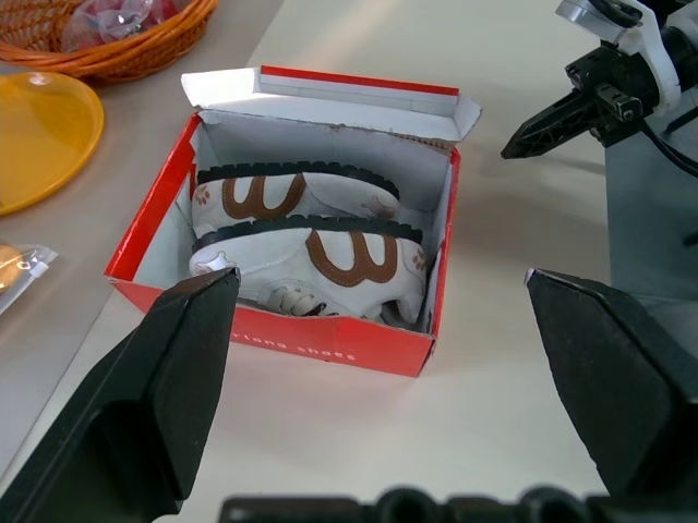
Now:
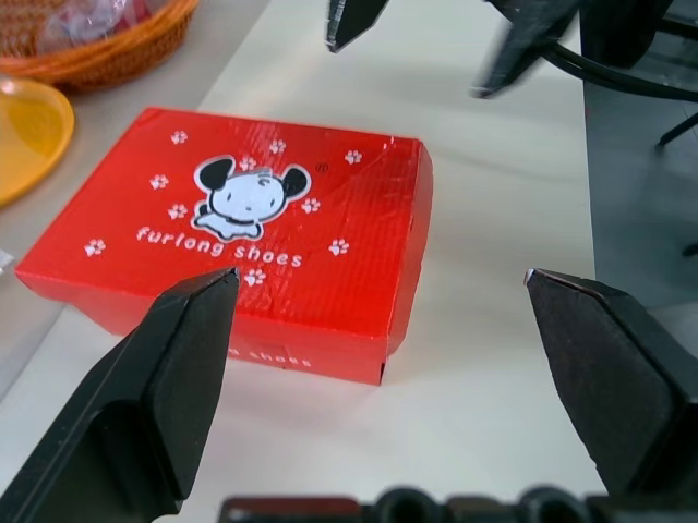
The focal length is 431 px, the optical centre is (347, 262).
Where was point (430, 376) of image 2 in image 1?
[464, 370]
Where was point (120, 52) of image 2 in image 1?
[149, 47]
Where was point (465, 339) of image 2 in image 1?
[495, 336]
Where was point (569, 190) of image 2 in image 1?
[591, 192]
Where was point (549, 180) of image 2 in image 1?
[571, 182]
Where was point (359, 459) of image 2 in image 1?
[401, 446]
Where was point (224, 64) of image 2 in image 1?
[247, 58]
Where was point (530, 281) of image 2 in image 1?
on the gripper
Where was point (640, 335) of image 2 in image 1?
on the gripper
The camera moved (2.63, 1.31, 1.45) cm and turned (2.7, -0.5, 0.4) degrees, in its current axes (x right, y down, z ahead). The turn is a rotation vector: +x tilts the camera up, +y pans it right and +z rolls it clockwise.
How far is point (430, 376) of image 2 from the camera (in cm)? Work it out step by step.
Match in image 1: (464, 370)
Lens distortion: small
With the camera's turn undone = (464, 370) rotated by (-2.7, 0.5, -0.4) degrees = (470, 391)
Shift in x = 470 - 430 = 40 px
Pixels from centre = 470 - 347 = 123 px
Depth = (focal length * move right - pixels from centre * move ahead) / shift = (431 * 2.63 - 123 * 1.45) / 40 = (1133.53 - 178.35) / 40 = 955.18 / 40 = 23.9 cm
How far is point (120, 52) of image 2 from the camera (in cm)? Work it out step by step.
Match in image 1: (149, 47)
Lens distortion: small
With the camera's turn undone = (149, 47) rotated by (-2.7, 0.5, -0.4) degrees = (156, 74)
Shift in x = 156 - 120 = 36 px
Pixels from centre = 156 - 347 = -191 px
Depth = (focal length * move right - pixels from centre * move ahead) / shift = (431 * 2.63 - (-191) * 1.45) / 36 = (1133.53 - (-276.95)) / 36 = 1410.48 / 36 = 39.2 cm
